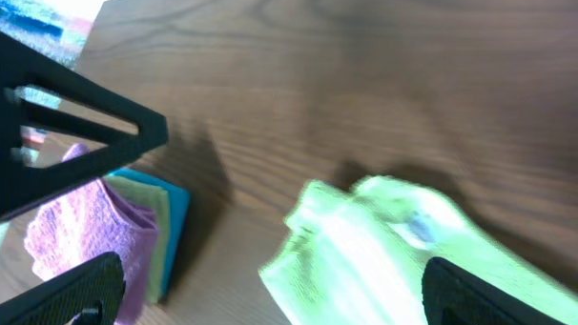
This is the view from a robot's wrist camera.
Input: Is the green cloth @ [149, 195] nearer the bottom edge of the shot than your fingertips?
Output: No
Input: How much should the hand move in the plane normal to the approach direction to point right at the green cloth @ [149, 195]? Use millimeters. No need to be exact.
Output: Left by 131 mm / down by 96 mm
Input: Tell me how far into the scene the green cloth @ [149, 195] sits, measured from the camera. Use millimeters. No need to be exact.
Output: Approximately 331 mm
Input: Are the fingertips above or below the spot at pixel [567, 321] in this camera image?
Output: Above
